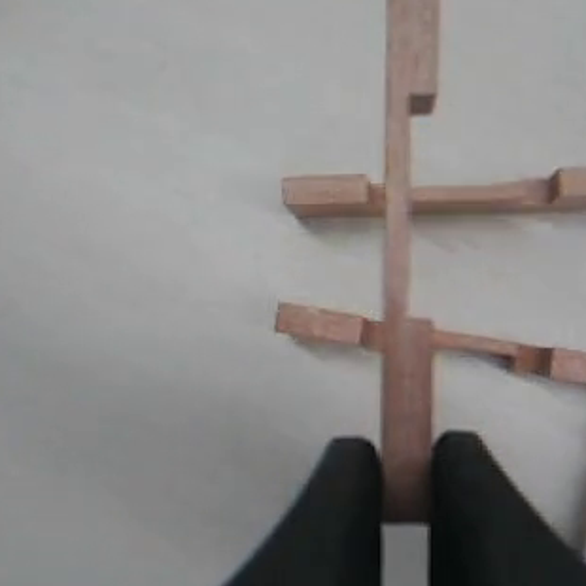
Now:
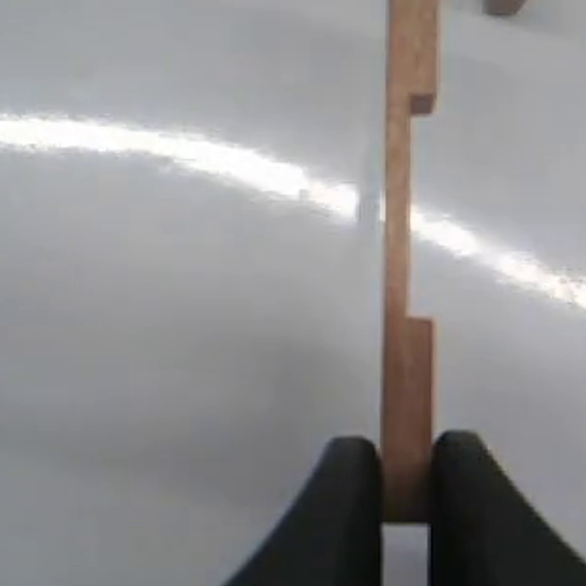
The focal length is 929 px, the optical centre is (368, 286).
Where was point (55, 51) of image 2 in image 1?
out of view
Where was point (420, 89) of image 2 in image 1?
moved
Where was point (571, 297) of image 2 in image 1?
out of view
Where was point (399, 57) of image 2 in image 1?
moved
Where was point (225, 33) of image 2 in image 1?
out of view
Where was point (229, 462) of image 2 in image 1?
out of view
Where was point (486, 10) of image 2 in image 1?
out of view
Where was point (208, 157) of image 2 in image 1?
out of view
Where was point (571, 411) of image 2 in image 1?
out of view
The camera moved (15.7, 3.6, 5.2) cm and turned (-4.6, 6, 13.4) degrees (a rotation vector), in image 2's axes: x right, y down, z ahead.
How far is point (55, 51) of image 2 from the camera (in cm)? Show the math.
Same point in image 1: out of view, so can't triangulate
Estimated depth ≈ 16.8 cm
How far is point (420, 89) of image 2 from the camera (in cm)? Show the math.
Same point in image 1: it moved, so can't triangulate
Estimated depth ≈ 11.5 cm
